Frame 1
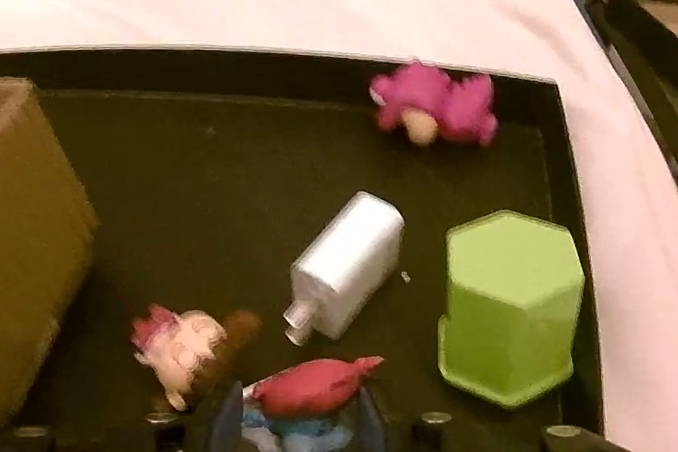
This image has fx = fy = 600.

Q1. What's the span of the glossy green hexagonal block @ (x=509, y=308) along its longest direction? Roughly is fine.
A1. About 7 cm.

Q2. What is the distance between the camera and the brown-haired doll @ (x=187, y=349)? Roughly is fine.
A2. Maybe 20 cm.

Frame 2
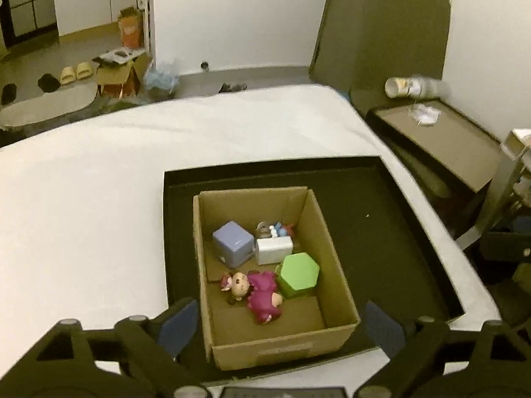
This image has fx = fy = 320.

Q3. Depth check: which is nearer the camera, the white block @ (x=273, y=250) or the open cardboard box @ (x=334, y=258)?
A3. The nearer one is the open cardboard box.

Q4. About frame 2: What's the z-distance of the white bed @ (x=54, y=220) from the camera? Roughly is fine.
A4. I'd say 42 cm.

